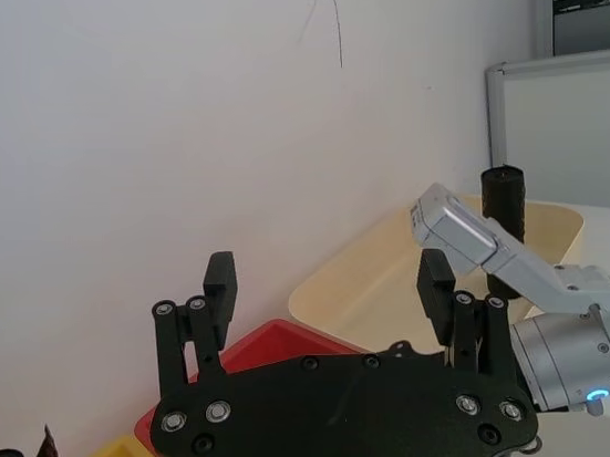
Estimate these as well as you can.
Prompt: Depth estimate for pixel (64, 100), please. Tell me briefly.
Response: Pixel (64, 100) sits 0.370 m from the camera.

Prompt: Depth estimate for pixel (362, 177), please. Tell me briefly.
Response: Pixel (362, 177) sits 0.658 m from the camera.

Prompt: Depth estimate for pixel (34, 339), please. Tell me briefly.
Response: Pixel (34, 339) sits 0.380 m from the camera.

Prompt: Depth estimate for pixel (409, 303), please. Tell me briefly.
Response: Pixel (409, 303) sits 0.576 m from the camera.

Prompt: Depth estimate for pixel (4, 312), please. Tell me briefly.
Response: Pixel (4, 312) sits 0.362 m from the camera.

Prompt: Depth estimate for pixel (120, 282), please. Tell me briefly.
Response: Pixel (120, 282) sits 0.424 m from the camera.

